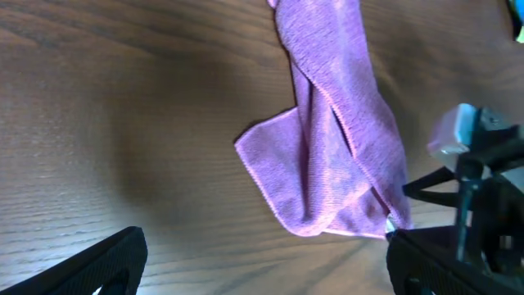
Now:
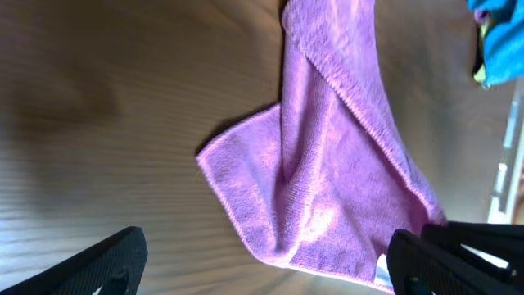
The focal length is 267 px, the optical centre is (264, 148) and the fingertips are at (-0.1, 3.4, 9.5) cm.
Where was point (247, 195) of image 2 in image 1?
[276, 173]
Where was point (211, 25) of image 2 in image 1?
[232, 65]
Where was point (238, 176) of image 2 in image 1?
[267, 157]
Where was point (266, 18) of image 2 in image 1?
[272, 48]
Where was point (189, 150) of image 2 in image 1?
[229, 141]
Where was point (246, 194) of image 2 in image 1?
[274, 172]
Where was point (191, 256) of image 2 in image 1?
[252, 237]
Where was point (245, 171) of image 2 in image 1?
[271, 153]
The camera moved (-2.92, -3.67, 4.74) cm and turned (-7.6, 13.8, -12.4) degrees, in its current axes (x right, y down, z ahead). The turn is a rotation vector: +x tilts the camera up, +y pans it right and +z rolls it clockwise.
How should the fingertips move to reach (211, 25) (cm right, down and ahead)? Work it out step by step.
Same point in image 1: (232, 65)
Lens distortion: small
Without the rotation = (232, 65) rotated by (7.6, -13.8, 12.4) degrees = (186, 6)
Disparity in x = 186 - 211 = -25 px
Pixels from centre = 186 - 264 = -78 px
Depth = (focal length * move right - pixels from centre * move ahead) / disparity = (267 * (-2.92) - (-78) * 4.74) / (-25) = (-779.64 - (-369.72)) / (-25) = -409.92 / (-25) = 16.4 cm
Right of the camera = (x - centre x) * depth / focal length = (211 - 264) * 16.4 / 267 = -3.3 cm
Down from the camera = (y - centre y) * depth / focal length = (25 - 148) * 16.4 / 267 = -7.6 cm
Offset = (right, down, depth) - fingertips = (-3.3, -7.6, 16.4) - (-0.1, 3.4, 9.5) = (-3.2, -11.0, 6.9) cm
Would closing now pinch that exact spot? no
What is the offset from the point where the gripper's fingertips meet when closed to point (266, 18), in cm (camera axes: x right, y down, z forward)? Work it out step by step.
Same point in image 1: (272, 48)
Lens distortion: small
Without the rotation = (272, 48) rotated by (7.6, -13.8, 12.4) degrees = (233, 1)
Disparity in x = 233 - 266 = -33 px
Pixels from centre = 233 - 264 = -31 px
Depth = (focal length * move right - pixels from centre * move ahead) / disparity = (267 * (-2.92) - (-31) * 4.74) / (-33) = (-779.64 - (-146.94)) / (-33) = -632.7 / (-33) = 19.2 cm
Right of the camera = (x - centre x) * depth / focal length = (266 - 264) * 19.2 / 267 = 0.1 cm
Down from the camera = (y - centre y) * depth / focal length = (18 - 148) * 19.2 / 267 = -9.3 cm
Offset = (right, down, depth) - fingertips = (0.1, -9.3, 19.2) - (-0.1, 3.4, 9.5) = (0.2, -12.7, 9.7) cm
Would closing now pinch that exact spot? no
